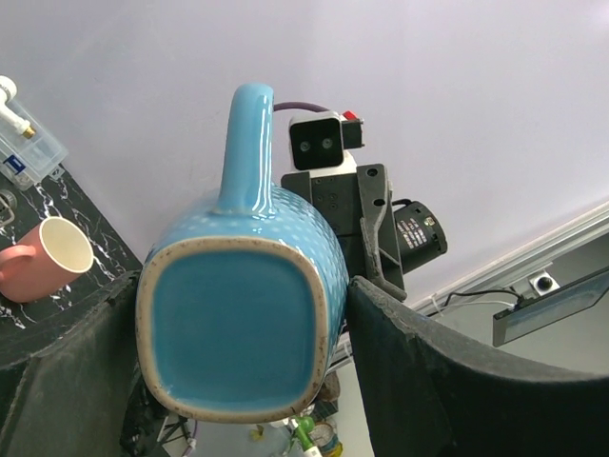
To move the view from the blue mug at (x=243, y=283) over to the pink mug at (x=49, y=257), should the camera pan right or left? left
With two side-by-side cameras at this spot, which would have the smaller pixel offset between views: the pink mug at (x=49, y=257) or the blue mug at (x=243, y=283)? the pink mug
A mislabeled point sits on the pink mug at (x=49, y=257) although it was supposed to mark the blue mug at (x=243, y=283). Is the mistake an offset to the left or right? left
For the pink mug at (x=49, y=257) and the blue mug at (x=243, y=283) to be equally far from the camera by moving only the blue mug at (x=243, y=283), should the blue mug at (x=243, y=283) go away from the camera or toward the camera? away from the camera
